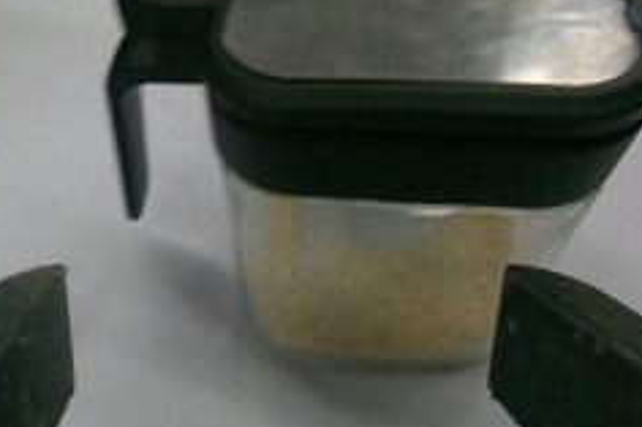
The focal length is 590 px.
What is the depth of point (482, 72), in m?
0.09
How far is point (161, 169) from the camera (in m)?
0.20
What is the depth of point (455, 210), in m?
0.10
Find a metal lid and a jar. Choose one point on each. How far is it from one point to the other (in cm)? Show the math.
Metal lid: pixel (488, 14), depth: about 9.6 cm
Jar: pixel (433, 77), depth: about 8.9 cm
Offset in the image plane: about 1.7 cm
Depth offset = 9.6 - 8.9 = 0.7 cm
Distance = sqrt(offset in the image plane^2 + depth offset^2) = sqrt(1.7^2 + 0.7^2) = 1.8 cm
